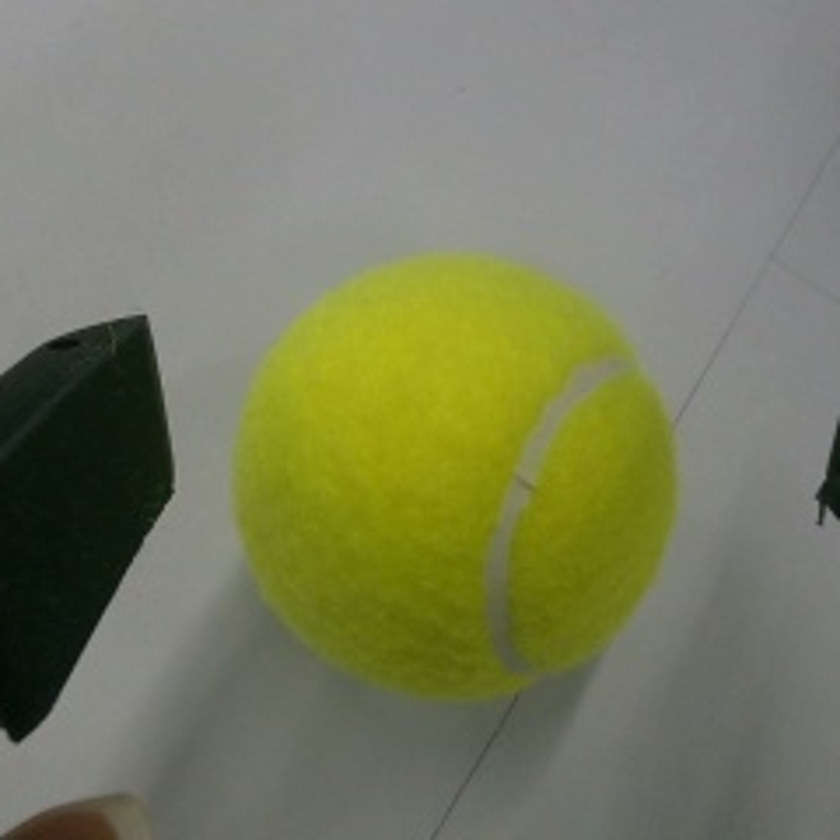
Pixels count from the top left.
1. I'm wondering whether the bright yellow-green felt tennis ball at pixel [460, 474] is less wide than 0.099 m. Return JSON.
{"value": true}
